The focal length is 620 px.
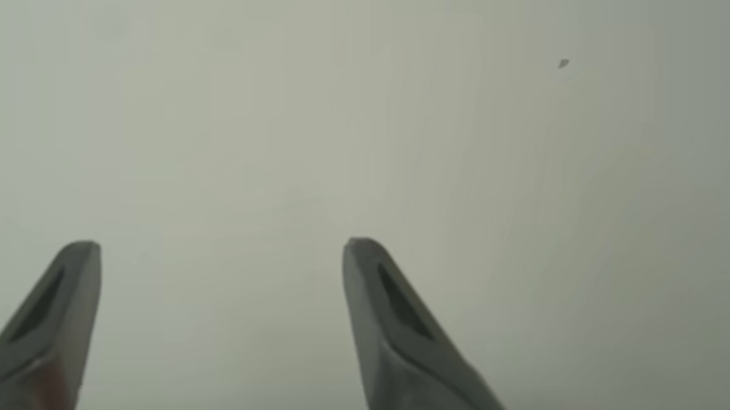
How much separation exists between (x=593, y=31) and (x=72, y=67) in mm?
339

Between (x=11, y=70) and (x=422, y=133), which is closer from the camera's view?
(x=11, y=70)

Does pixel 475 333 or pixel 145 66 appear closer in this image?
pixel 145 66

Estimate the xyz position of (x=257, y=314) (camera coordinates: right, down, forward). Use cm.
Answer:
(-8.5, 8.7, 47.7)

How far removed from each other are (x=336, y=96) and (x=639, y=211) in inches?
9.80

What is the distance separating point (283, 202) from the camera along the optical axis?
0.440m

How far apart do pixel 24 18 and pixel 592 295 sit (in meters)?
0.468

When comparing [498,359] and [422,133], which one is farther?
[498,359]

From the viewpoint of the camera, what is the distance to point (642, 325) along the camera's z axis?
21.76 inches

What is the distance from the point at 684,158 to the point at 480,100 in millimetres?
162

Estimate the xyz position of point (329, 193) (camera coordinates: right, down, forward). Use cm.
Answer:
(-2.6, -0.8, 44.5)

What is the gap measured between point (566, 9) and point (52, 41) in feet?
1.079

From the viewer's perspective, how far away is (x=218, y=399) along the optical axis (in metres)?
0.506

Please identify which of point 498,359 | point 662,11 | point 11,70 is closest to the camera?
point 11,70

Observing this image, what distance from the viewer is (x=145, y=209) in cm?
41.8

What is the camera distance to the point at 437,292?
1.643ft

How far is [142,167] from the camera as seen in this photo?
0.404 m

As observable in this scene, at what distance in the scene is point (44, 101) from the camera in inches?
14.50

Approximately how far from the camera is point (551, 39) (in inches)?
16.85

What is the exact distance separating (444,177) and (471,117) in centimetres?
4.6

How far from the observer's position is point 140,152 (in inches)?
15.70

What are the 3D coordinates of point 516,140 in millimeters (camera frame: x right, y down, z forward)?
(103, -45, 457)

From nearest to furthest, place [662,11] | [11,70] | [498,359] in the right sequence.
1. [11,70]
2. [662,11]
3. [498,359]
